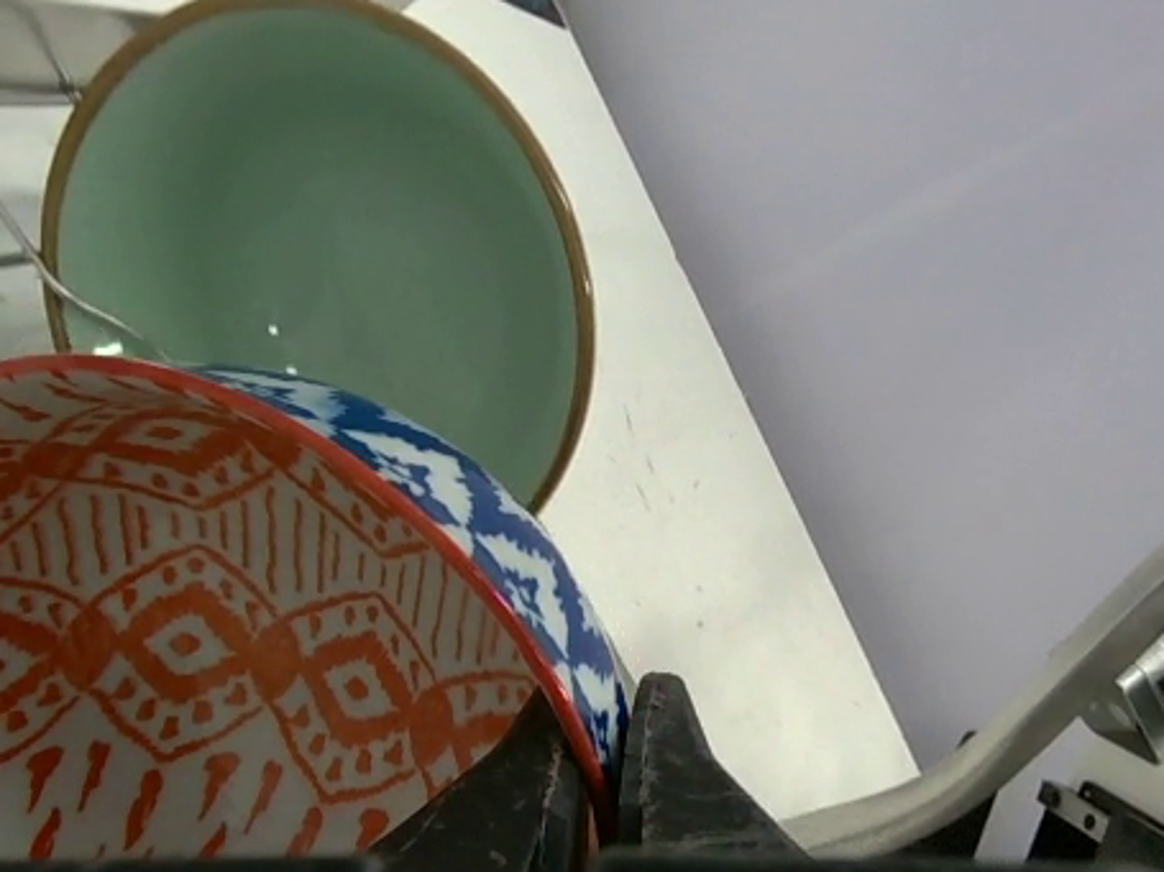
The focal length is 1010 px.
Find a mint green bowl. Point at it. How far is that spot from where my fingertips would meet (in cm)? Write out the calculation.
Where the fingertips would meet: at (619, 695), depth ≈ 14.9 cm
Mint green bowl: at (318, 216), depth ≈ 22.5 cm
Forward = object depth − fingertip depth = 22.5 − 14.9 = 7.6 cm
Right of the fingertips ≈ -7.1 cm
Down from the fingertips ≈ -9.9 cm
Straight-line distance = √(forward² + right² + down²) = √(7.6² + (-7.1)² + (-9.9)²) = 14.4 cm
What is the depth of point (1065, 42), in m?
0.572
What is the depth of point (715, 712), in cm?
47.7
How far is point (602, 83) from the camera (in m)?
0.686
